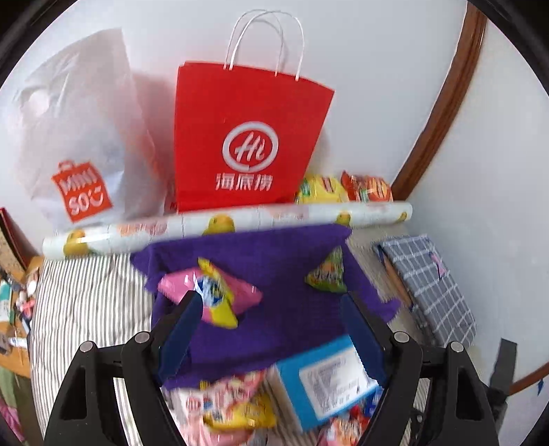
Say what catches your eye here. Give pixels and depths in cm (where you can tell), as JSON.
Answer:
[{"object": "red bag", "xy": [247, 133], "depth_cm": 28.8}, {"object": "printed roll", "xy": [226, 225], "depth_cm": 32.7}, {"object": "white bag", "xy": [80, 133]}]

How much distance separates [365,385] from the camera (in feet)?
0.59

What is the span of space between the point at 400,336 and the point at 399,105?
606 mm

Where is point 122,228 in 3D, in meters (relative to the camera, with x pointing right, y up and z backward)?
(-0.228, -0.004, -0.262)

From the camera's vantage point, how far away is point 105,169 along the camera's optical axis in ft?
0.69

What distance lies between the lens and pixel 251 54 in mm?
285

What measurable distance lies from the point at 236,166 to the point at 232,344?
0.852ft

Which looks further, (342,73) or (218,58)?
(342,73)

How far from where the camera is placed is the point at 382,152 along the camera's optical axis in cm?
56.6

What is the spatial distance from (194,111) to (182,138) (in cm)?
4.3

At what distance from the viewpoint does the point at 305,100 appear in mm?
276

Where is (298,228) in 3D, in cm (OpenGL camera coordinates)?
(4.4, -1.0, -38.6)

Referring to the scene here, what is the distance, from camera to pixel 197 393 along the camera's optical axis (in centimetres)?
13.3

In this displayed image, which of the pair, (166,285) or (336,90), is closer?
(166,285)

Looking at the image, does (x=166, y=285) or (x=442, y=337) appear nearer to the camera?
(x=166, y=285)

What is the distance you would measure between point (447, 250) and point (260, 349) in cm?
65.3

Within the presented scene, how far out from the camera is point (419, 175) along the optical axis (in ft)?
2.00

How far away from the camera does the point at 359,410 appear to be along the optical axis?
187 mm
